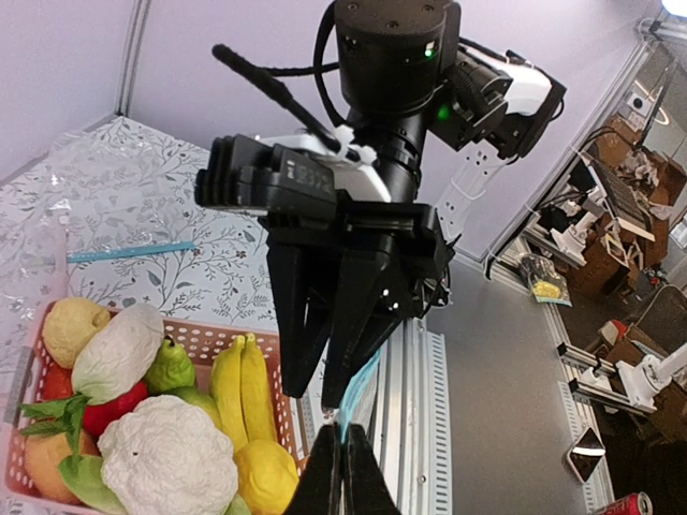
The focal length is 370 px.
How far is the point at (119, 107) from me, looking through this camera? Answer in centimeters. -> Depth: 76.7cm.
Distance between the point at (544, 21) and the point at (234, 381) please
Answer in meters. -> approx 0.828m
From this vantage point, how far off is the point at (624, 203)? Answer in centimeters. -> Approximately 66.9cm.
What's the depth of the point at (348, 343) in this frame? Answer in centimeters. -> About 16.6cm from the camera.
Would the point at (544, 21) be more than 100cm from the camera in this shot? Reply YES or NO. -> NO.
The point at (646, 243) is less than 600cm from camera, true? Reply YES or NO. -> YES.
